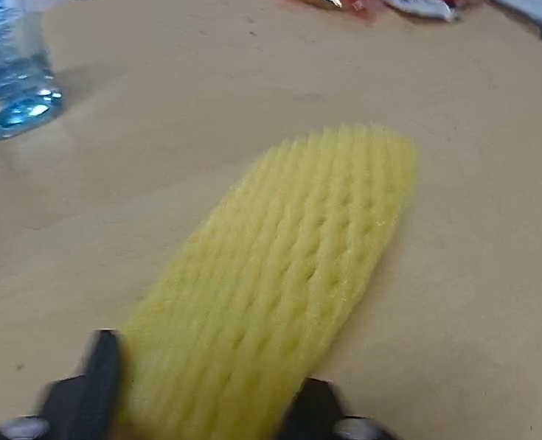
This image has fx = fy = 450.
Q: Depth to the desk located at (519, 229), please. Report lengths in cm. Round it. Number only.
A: 18
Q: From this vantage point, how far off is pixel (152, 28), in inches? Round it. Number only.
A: 10
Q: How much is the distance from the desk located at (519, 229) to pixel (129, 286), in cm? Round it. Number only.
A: 16
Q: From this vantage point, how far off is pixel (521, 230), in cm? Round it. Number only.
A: 18
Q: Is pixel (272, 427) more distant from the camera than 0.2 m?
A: Nope
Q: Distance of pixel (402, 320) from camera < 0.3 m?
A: Yep
